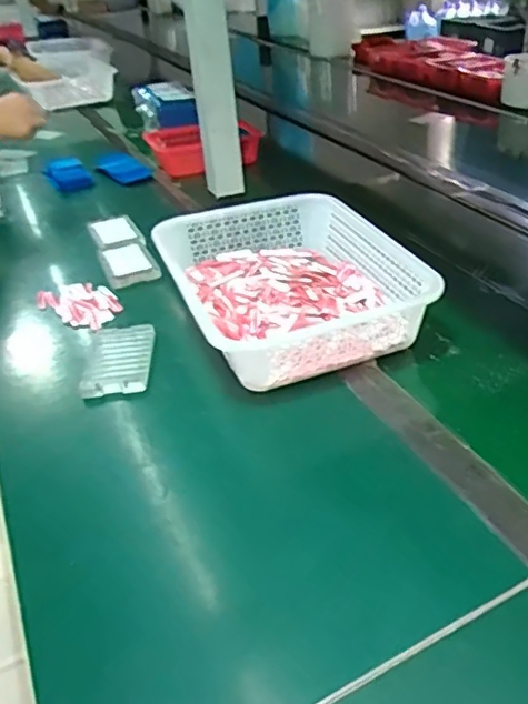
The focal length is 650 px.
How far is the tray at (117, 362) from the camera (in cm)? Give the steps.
Edge pixels: (85, 366), (151, 366)
Physical size ≈ 7.5 cm
Size in the image = 151 − 85 = 66 px
Depth = focal length × physical size ÷ size in the image = 650 × 7.5 ÷ 66 = 73.9 cm
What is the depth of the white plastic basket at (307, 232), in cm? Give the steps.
Edge pixels: (204, 338), (432, 268)
Physical size ≈ 30.2 cm
Size in the image = √((432 − 204)² + (338 − 268)²) = 239 px
Depth = focal length × physical size ÷ size in the image = 650 × 30.2 ÷ 239 = 82.1 cm
